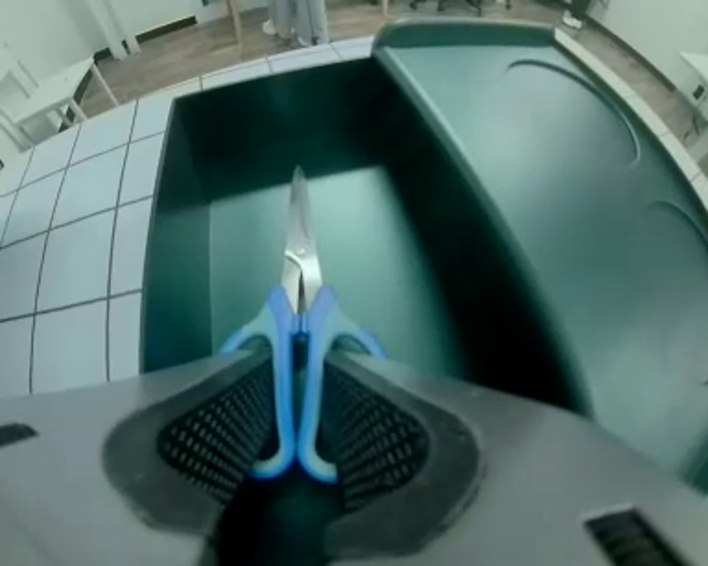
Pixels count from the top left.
sensor-to-spot at (120, 69) distance ... 133 centimeters
far object the spot at (93, 157) vs the spot at (58, 80) ... the spot at (58, 80)
depth at the spot at (465, 159) ... 10 centimeters
depth diff the spot at (314, 21) - the spot at (426, 341) ... 106 centimeters
the spot at (89, 312) camera depth ... 14 centimeters
the spot at (465, 159) to the spot at (58, 80) dist ... 189 centimeters
Distance (the spot at (93, 157), the spot at (120, 69)) ... 255 centimeters
